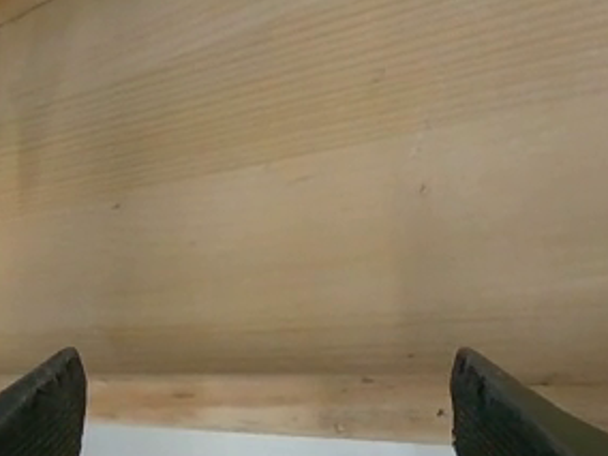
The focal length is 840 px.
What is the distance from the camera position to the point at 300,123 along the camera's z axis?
1.027 feet

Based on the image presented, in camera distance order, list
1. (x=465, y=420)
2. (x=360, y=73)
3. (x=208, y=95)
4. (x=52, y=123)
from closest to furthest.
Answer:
1. (x=465, y=420)
2. (x=360, y=73)
3. (x=208, y=95)
4. (x=52, y=123)

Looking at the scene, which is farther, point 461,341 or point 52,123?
point 52,123

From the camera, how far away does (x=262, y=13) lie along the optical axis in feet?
1.116

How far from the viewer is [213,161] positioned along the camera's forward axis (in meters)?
0.340

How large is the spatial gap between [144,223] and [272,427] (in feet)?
0.499

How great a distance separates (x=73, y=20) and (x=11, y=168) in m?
0.085

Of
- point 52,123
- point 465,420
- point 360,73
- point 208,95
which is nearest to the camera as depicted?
point 465,420

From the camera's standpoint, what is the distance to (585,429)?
0.107 meters

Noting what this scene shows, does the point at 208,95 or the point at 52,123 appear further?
the point at 52,123

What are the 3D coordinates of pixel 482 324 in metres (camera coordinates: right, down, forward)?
(0.053, 0.029, 0.248)

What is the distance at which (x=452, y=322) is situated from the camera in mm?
254

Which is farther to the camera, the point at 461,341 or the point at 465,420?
the point at 461,341

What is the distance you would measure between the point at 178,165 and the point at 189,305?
6.1 cm

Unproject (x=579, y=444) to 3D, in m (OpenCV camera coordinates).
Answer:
(0.033, 0.026, 0.100)

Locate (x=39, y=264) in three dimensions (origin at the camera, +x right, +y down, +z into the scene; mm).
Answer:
(-130, 18, 405)

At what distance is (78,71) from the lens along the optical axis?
0.419 m

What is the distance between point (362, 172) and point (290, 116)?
44 mm

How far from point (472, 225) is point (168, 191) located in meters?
0.146

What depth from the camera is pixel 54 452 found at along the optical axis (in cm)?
12.5

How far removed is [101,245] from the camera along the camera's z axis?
0.376 m

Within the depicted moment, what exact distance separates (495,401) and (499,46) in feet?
0.559

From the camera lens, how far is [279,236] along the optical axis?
1.010 feet
